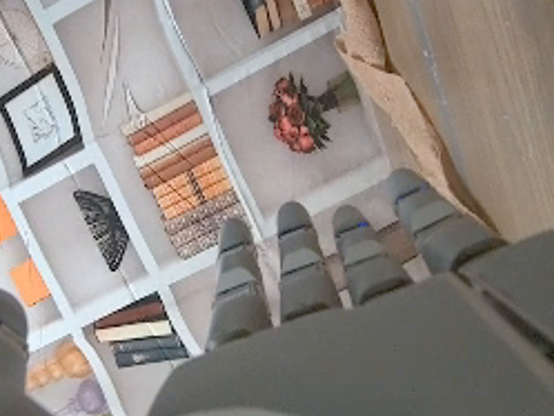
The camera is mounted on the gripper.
does the spot at pixel (x=123, y=337) exceed 28 cm in distance from the camera
Yes.

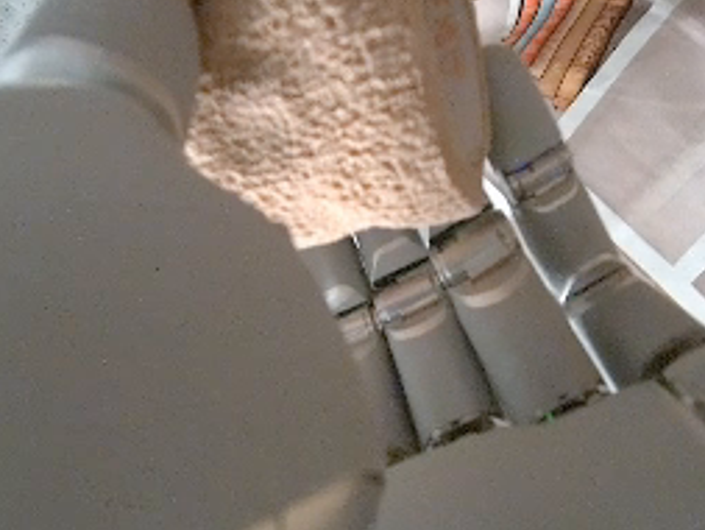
does the spot at pixel (x=622, y=246) exceed 30 cm in distance from the camera
Yes.

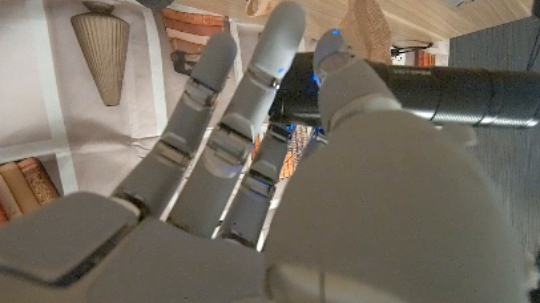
does the spot at pixel (x=431, y=4) exceed 100 cm in distance from the camera
No.

